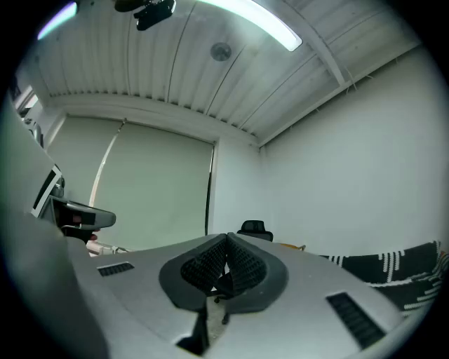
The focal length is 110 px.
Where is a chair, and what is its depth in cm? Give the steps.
Position in the image: (255, 229)
Edge pixels: (241, 225), (271, 232)
Apparent size = √((271 - 241)² + (232 - 225)²) = 31 px
Real size ≈ 45.6 cm
Distance = focal length × real size / apparent size = 110 × 45.6 / 31 = 161.8 cm
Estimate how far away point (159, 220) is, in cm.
142.2
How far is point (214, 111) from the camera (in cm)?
184.8
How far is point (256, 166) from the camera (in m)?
2.337
